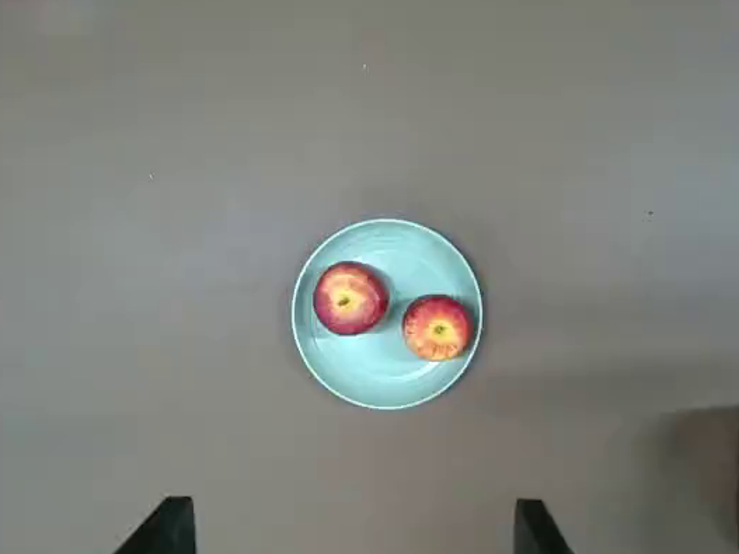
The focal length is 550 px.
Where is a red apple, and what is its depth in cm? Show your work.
Location: (351, 298)
Endpoints: (320, 321), (376, 276)
Span in the image = √((376 − 320)² + (321 − 276)²) = 72 px
True span ≈ 7.0 cm
Distance = focal length × true span ÷ span in the image = 550 × 7.0 ÷ 72 = 53.5 cm
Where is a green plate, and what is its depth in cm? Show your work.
Location: (370, 368)
Endpoints: (292, 314), (483, 314)
Span in the image = 483 − 292 = 191 px
True span ≈ 20.1 cm
Distance = focal length × true span ÷ span in the image = 550 × 20.1 ÷ 191 = 57.9 cm
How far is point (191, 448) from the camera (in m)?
0.622
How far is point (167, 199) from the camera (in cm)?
59.5
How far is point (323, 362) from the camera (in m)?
0.589
